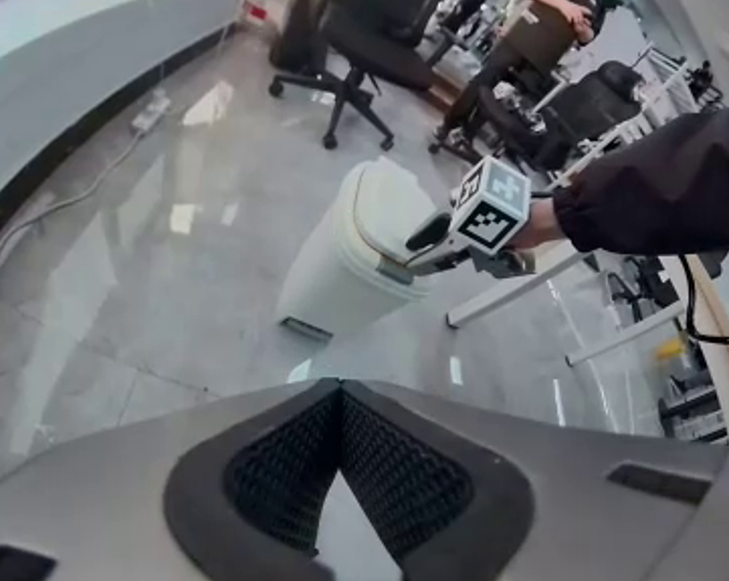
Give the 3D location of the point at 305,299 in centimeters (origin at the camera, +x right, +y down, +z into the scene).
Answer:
(-11.6, 2.0, 60.1)

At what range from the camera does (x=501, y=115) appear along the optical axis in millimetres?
1361

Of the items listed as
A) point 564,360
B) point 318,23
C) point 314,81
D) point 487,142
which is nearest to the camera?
point 318,23

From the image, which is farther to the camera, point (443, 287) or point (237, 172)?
point (443, 287)

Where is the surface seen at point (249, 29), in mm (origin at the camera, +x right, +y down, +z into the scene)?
(-596, -1370, 1160)

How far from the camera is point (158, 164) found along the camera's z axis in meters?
0.71

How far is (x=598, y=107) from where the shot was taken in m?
1.24

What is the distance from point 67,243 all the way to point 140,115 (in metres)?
0.48

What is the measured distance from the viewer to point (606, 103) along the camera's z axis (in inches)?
47.52

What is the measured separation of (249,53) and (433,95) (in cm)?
156.9

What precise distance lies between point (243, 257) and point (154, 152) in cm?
43.9

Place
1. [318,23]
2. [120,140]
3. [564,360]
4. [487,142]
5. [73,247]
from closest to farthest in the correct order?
[73,247]
[120,140]
[318,23]
[564,360]
[487,142]

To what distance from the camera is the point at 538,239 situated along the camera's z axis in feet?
1.15

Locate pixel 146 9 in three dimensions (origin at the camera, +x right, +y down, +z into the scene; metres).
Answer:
(-0.600, -0.758, 0.483)

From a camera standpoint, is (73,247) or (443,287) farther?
(443,287)

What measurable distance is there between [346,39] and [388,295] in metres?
0.93

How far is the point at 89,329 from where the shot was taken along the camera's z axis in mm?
494

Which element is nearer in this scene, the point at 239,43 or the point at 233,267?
the point at 233,267

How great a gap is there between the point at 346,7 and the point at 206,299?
1.34m

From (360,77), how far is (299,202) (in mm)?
697

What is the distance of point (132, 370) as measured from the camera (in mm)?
524

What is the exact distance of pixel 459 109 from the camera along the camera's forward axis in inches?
68.35

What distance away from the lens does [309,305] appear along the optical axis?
1.996 ft
